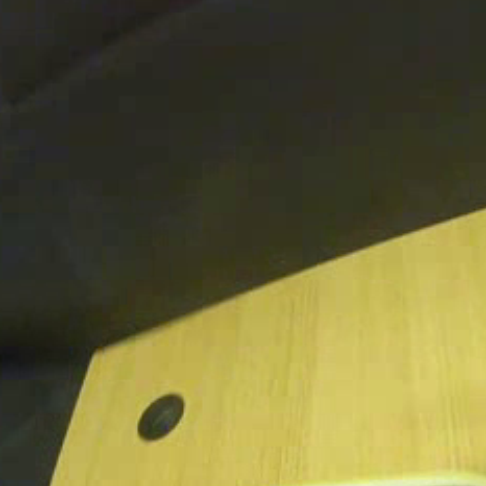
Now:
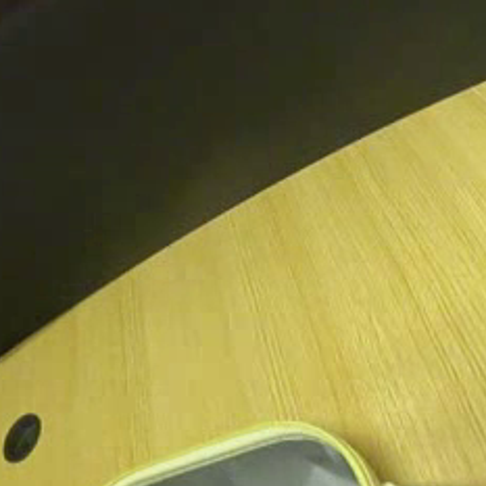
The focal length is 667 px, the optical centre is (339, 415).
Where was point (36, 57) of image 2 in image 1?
[274, 27]
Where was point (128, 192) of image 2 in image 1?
[336, 189]
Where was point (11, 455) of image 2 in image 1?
[145, 432]
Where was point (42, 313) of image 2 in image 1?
[213, 295]
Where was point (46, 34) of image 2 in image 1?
[290, 5]
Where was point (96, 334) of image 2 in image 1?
[266, 328]
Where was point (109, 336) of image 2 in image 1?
[280, 333]
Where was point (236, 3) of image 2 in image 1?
out of view
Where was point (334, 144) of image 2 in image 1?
out of view
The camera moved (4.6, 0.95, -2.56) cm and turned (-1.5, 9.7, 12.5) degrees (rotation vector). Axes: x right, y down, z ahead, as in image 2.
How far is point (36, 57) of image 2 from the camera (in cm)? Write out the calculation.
In image 1: (274, 27)
Lens distortion: too large to triangulate
Estimated depth ≈ 36.0 cm
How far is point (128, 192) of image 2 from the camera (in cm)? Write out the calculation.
In image 1: (336, 189)
Lens distortion: too large to triangulate
Estimated depth ≈ 51.7 cm
